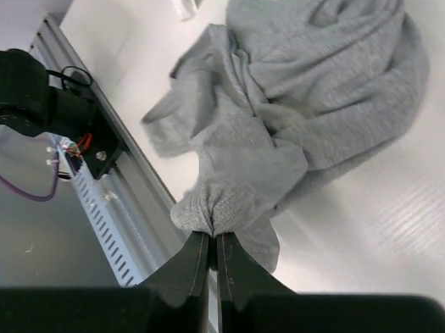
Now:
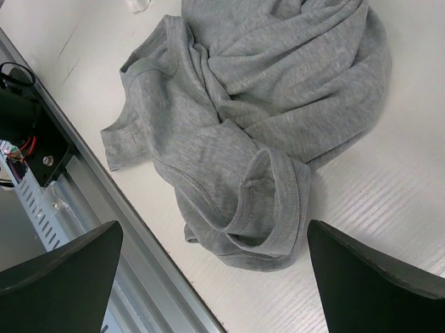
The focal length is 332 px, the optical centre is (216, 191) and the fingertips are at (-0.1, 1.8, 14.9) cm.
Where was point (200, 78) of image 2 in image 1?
[240, 82]
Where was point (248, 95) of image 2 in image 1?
[286, 99]
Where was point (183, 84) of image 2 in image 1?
[226, 88]
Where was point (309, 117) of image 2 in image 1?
[342, 121]
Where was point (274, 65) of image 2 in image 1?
[309, 71]
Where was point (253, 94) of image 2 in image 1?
[290, 98]
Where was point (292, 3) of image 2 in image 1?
[329, 12]
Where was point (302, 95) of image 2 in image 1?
[335, 100]
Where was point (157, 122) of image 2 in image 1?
[199, 118]
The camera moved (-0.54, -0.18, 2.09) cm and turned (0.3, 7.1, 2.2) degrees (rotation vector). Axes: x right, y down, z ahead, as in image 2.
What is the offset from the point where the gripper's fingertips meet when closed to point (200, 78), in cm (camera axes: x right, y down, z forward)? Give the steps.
Match in image 1: (240, 82)
Lens distortion: small
Without the rotation = (240, 82) rotated by (-0.3, -7.1, -2.2) degrees = (195, 84)
Shift in y = 84 − 78 = 6 px, too small to triangulate
Depth by eye ≈ 27.5 cm
Right of the camera = (x − centre x) × depth ÷ focal length = (200 − 216) × 27.5 ÷ 332 = -1.3 cm
Down from the camera = (y − centre y) × depth ÷ focal length = (78 − 191) × 27.5 ÷ 332 = -9.4 cm
Offset = (right, down, depth) − fingertips = (-1.3, -9.4, 27.5) − (-0.1, 1.8, 14.9) = (-1.2, -11.2, 12.6) cm
Is that point where the fingertips would close? no
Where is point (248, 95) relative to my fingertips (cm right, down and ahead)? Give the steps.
Match in image 1: (286, 99)
Lens distortion: small
Without the rotation = (286, 99) rotated by (-0.3, -7.1, -2.2) degrees = (240, 101)
Shift in x = 240 − 248 = -8 px, too small to triangulate
Depth by eye ≈ 26.1 cm
Right of the camera = (x − centre x) × depth ÷ focal length = (248 − 216) × 26.1 ÷ 332 = 2.5 cm
Down from the camera = (y − centre y) × depth ÷ focal length = (95 − 191) × 26.1 ÷ 332 = -7.5 cm
Offset = (right, down, depth) − fingertips = (2.5, -7.5, 26.1) − (-0.1, 1.8, 14.9) = (2.6, -9.3, 11.2) cm
Is that point where the fingertips would close? no
